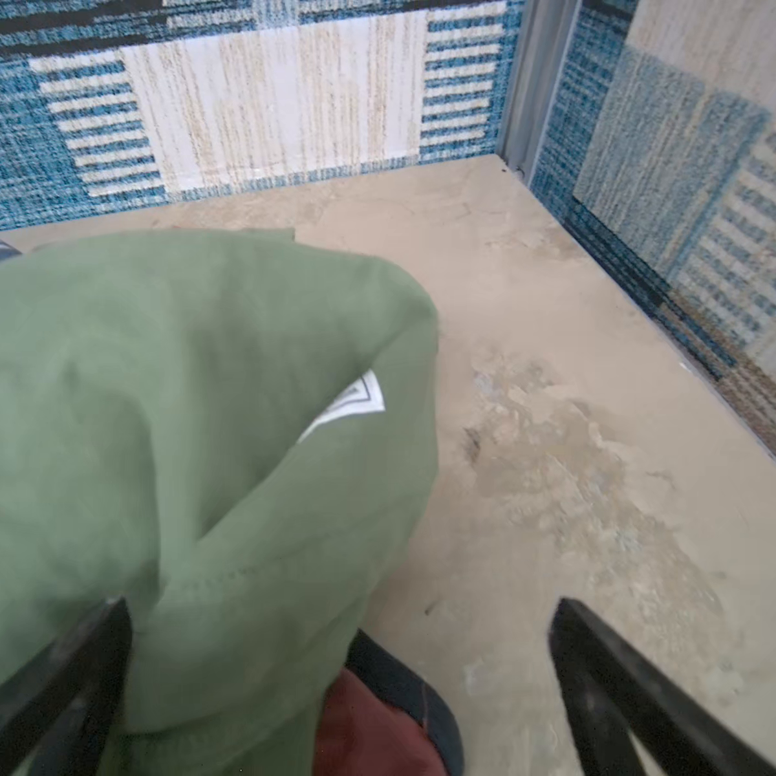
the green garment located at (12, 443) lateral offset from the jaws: 8.1 cm to the left
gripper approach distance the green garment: 3.1 cm
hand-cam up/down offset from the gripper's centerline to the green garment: 2.5 cm up
